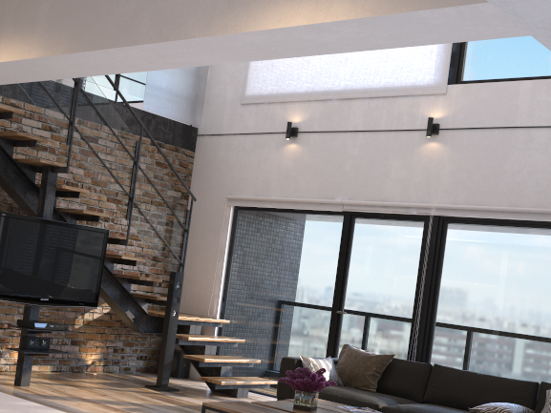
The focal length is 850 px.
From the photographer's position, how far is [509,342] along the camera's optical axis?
7.45 metres

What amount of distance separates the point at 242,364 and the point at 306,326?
814 mm

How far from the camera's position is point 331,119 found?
354 inches

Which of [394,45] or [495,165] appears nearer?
[394,45]

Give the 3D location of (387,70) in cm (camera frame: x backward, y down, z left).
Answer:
(-863, -136, -112)

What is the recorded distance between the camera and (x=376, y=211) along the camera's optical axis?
8456 mm

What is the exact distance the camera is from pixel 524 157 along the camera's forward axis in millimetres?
7563

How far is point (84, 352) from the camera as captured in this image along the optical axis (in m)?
9.03

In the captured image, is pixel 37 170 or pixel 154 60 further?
pixel 37 170

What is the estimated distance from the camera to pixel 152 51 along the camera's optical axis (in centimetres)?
411

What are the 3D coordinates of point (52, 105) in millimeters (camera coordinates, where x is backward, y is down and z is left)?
(-7494, -878, 1951)

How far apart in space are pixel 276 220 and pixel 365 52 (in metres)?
2.02

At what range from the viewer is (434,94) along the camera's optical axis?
8.25m

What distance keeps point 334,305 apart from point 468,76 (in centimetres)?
260

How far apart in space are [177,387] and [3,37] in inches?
193

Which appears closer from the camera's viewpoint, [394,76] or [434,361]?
[434,361]

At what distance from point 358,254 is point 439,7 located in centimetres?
571

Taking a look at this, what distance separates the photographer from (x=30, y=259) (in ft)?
24.2

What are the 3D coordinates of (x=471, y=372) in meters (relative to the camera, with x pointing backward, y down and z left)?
(-7.07, 1.40, -1.66)

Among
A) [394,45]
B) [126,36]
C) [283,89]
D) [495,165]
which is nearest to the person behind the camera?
[394,45]

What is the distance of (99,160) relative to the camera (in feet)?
25.9

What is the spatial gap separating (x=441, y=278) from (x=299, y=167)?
2.08 meters

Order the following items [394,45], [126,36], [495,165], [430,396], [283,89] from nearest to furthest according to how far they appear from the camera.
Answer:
[394,45] → [126,36] → [430,396] → [495,165] → [283,89]
